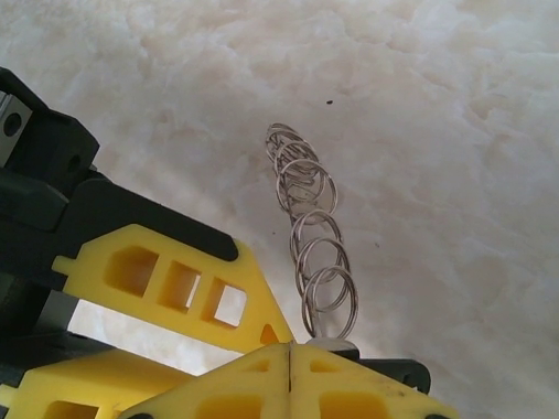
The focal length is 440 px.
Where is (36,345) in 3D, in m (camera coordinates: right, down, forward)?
(-0.064, 0.036, 0.115)

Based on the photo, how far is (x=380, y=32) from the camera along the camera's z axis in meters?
0.294

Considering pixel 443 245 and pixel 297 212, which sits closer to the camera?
pixel 443 245

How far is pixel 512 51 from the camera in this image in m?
0.254

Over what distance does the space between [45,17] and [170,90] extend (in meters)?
0.231

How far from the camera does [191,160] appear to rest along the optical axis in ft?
1.034

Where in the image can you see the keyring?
(311, 232)

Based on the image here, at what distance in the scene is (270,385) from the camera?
0.241 feet

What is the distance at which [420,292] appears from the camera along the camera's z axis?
22.4 centimetres

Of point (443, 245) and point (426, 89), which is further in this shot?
point (426, 89)

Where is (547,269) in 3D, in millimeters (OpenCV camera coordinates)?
(130, 29, 206)

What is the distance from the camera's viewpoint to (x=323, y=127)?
28.4cm

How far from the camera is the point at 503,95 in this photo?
9.69 inches

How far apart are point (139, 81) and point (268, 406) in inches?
13.92

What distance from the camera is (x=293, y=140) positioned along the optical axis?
28.8 centimetres

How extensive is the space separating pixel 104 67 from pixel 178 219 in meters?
0.348

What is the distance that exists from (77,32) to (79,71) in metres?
0.056

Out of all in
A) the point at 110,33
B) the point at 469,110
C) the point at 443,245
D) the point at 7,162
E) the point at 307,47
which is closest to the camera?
the point at 7,162
